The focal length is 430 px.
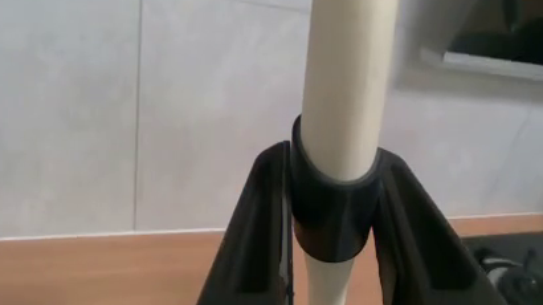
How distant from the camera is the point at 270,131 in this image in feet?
2.409

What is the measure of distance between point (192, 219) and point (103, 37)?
337 mm

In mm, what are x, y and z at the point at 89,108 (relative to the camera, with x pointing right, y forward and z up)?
(-256, 624, 62)

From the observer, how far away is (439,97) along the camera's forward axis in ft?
2.677

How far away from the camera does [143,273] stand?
641 mm

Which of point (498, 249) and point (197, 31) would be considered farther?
point (498, 249)

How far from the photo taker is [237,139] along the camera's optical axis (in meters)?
0.724

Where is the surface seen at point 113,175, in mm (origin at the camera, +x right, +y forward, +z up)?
(-247, 685, -37)

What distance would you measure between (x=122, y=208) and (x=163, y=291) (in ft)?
0.565

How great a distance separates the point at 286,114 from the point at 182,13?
0.230 m

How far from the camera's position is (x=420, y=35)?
29.12 inches

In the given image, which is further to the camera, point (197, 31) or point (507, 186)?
point (507, 186)

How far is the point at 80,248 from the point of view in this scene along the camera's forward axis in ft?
2.171

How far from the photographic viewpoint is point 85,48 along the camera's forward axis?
0.586m

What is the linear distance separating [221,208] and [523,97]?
65.6 cm

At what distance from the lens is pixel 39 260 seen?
24.47 inches

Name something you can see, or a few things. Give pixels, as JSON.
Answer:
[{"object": "handle", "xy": [354, 57]}]

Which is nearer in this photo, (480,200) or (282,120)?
(282,120)
